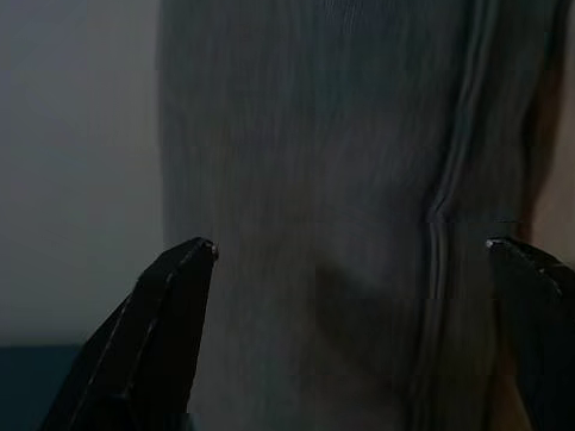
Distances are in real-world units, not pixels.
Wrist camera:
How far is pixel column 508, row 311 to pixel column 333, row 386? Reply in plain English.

The 3D distance between pixel column 508, row 311 and pixel column 333, row 386 comes to 67 millimeters.

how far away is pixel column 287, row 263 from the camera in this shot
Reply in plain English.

The camera sees pixel column 287, row 263 at a depth of 152 millimeters.

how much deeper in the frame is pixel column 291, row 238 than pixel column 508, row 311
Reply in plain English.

With pixel column 508, row 311 set to zero depth, pixel column 291, row 238 sits at 50 millimeters.

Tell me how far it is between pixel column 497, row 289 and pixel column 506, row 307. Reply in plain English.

Pixel column 497, row 289 and pixel column 506, row 307 are 5 millimeters apart.

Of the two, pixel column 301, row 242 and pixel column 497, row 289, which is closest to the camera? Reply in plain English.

Weighing pixel column 301, row 242 against pixel column 497, row 289 for camera distance, the nearer is pixel column 497, row 289.

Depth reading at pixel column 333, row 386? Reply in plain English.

Judging by eye, pixel column 333, row 386 is 150 millimeters from the camera.

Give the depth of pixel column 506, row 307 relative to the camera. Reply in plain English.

Relative to the camera, pixel column 506, row 307 sits at a depth of 103 millimeters.

